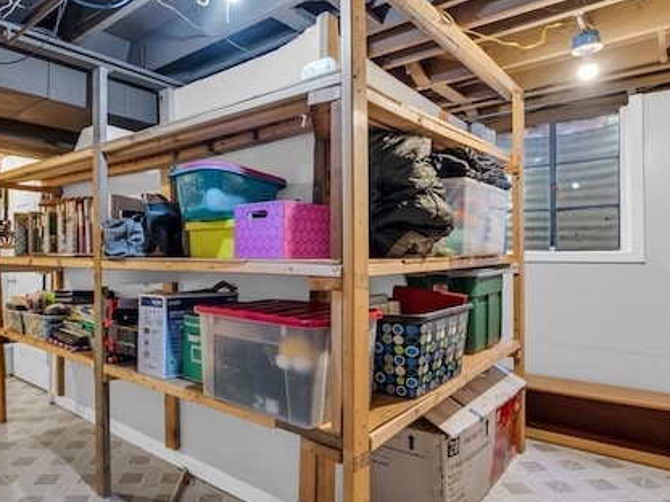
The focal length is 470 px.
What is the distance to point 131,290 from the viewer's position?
2704mm

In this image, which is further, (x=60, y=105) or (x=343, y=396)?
(x=60, y=105)

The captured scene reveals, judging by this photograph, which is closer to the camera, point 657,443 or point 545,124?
point 657,443

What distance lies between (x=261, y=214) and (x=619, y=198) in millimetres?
2785

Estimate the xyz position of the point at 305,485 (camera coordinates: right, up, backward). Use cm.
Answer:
(-13, -96, -195)

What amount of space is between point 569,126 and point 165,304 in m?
3.14

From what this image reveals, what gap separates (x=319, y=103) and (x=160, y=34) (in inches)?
56.2

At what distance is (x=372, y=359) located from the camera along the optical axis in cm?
167

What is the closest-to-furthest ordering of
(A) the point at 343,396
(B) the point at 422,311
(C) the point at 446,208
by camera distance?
(A) the point at 343,396 → (C) the point at 446,208 → (B) the point at 422,311

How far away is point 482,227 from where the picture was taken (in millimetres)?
2267

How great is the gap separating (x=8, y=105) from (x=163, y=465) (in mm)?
2036

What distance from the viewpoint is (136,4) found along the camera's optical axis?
1.82m

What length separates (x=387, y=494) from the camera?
83.2 inches

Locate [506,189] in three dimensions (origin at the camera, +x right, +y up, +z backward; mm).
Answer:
(836, 311, -2525)

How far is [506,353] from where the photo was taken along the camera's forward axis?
8.12 feet

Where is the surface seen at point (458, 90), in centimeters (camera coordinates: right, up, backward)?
(76, 102, -317)

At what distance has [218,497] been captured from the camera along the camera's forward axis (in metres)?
2.18

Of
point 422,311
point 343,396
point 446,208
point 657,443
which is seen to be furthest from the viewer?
point 657,443

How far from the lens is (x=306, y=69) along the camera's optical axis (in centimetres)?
179

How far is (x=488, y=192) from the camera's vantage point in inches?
89.4

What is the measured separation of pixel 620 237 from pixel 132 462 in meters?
3.31

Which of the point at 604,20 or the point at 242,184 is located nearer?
the point at 242,184

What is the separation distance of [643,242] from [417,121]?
2.08m
